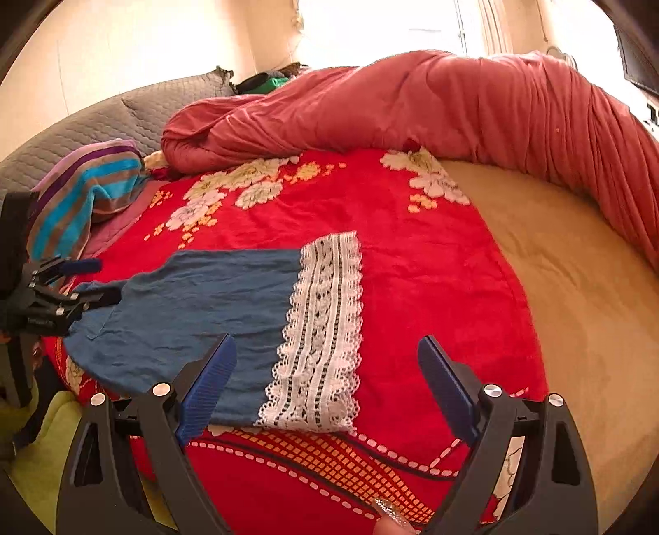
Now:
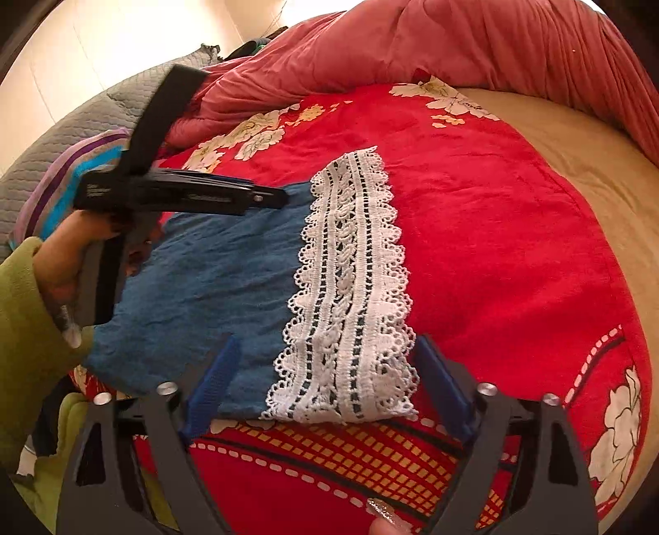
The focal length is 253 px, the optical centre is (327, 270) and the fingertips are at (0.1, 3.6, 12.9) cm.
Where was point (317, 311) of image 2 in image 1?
[296, 359]
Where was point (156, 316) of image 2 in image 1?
[166, 343]
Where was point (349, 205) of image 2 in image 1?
[328, 282]
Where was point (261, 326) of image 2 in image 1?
[256, 364]
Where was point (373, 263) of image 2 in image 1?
[338, 331]
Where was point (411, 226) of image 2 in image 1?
[371, 303]
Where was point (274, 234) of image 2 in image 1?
[268, 294]
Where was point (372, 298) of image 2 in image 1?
[334, 355]
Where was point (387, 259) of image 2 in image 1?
[348, 330]
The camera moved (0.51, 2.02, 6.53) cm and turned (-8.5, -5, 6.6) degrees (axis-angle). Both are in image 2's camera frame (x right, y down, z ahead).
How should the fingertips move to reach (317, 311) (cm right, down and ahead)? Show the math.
Same point in image 1: (296, 359)
Lens distortion: too large to triangulate
Depth: about 13.7 cm
Right of the camera = (x - centre x) * depth / focal length = (317 - 327) * 13.7 / 253 = -0.5 cm
Down from the camera = (y - centre y) * depth / focal length = (311 - 270) * 13.7 / 253 = 2.2 cm
From the fingertips = (right, down, depth) - fingertips = (-0.5, 2.2, 13.7) - (0.1, 3.6, 12.9) = (-0.6, -1.4, 0.8) cm
If I closed now, would that point be between the fingertips? maybe
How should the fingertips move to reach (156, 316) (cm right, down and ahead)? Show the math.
Same point in image 1: (166, 343)
Lens distortion: large, but it mostly cancels out here
Without the rotation = (166, 343) rotated by (8.5, 5, -6.6) degrees = (207, 317)
Shift in x = 207 - 156 = 51 px
Pixels from centre = 207 - 327 = -120 px
Depth = (focal length * move right - pixels from centre * move ahead) / shift = (253 * 0.51 - (-120) * 6.53) / 51 = (129.03 - (-783.6)) / 51 = 912.63 / 51 = 17.9 cm
Right of the camera: about -14.8 cm
Down from the camera: about 3.9 cm
From the fingertips = (right, down, depth) - fingertips = (-14.8, 3.9, 17.9) - (0.1, 3.6, 12.9) = (-14.9, 0.3, 5.0) cm
If I closed now, would that point be between the fingertips? no
